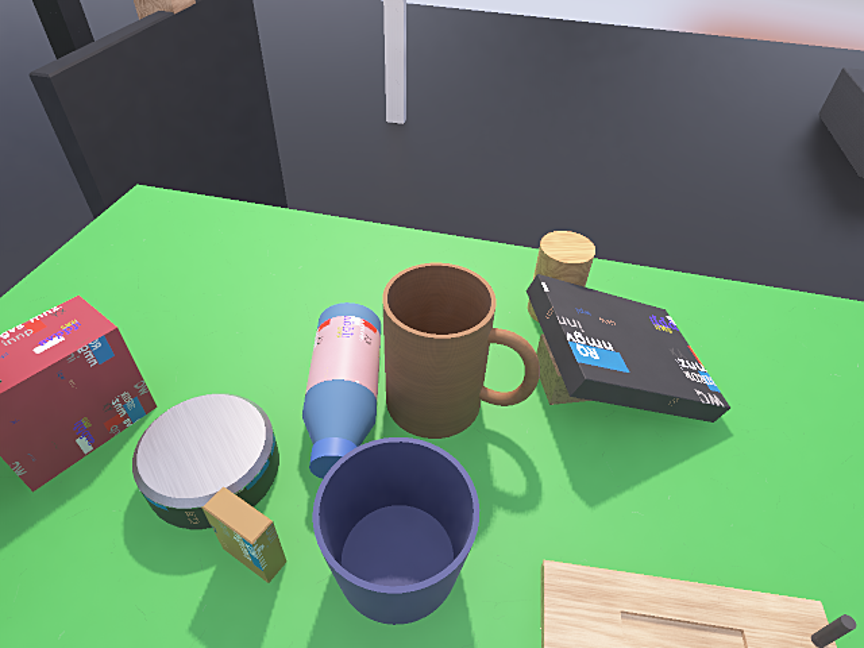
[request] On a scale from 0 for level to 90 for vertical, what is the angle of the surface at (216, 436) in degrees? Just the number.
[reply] 0
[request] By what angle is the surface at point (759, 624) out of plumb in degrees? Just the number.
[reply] 90
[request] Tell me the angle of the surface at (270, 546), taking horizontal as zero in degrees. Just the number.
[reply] 90
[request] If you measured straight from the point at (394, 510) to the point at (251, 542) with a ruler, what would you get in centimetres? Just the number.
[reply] 9.8
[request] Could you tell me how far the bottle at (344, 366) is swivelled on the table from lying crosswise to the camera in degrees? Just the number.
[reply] 89
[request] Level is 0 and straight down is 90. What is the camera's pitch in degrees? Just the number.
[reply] 44
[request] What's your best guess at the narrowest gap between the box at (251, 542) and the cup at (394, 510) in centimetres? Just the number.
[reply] 2.4
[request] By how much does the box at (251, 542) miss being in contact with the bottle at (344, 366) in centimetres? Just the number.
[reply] 4.6
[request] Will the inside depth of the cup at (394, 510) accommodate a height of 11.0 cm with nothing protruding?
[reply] no
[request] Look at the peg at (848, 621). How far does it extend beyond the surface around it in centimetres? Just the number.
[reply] 3.0
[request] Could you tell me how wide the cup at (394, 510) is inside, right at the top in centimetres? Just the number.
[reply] 8.1
